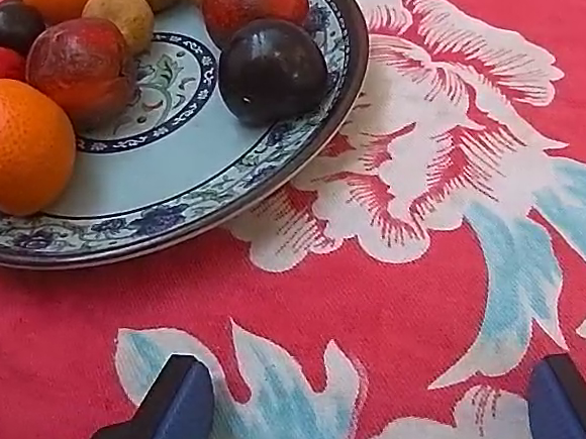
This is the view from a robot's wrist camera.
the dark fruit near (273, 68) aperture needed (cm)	2.8
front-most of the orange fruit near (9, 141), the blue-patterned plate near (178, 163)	orange fruit
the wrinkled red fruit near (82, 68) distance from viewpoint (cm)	14.9
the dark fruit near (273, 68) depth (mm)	152
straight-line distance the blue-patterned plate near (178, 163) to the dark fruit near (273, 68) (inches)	1.4
